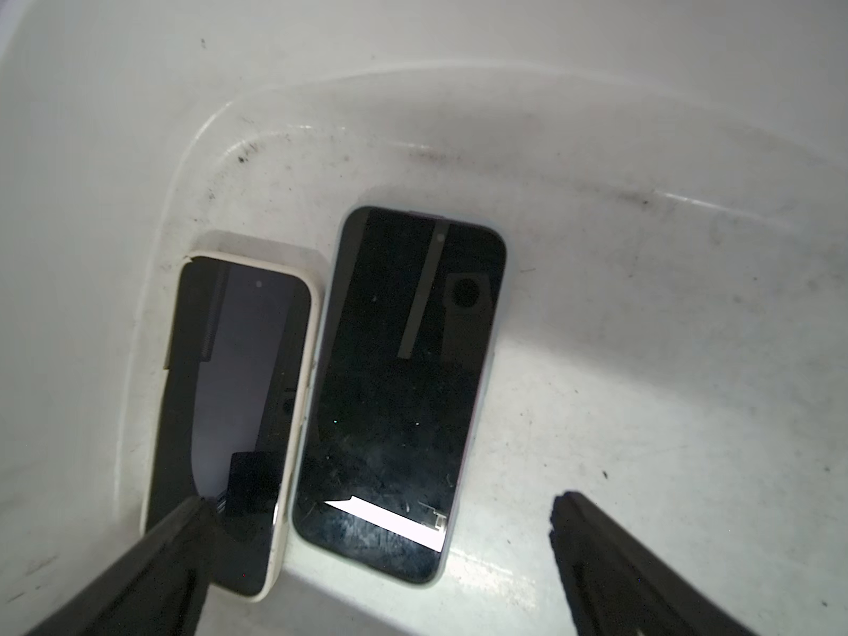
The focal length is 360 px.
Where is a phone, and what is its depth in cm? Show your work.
Location: (413, 299)
Edges: (362, 563), (429, 216)
Size in the image = sqrt((429 - 362)^2 + (563 - 216)^2) = 353 px
Physical size ≈ 15.1 cm
Depth = focal length * physical size / size in the image = 360 * 15.1 / 353 = 15.4 cm
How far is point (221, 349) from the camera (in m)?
0.18
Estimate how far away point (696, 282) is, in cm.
13.8
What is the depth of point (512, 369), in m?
0.15
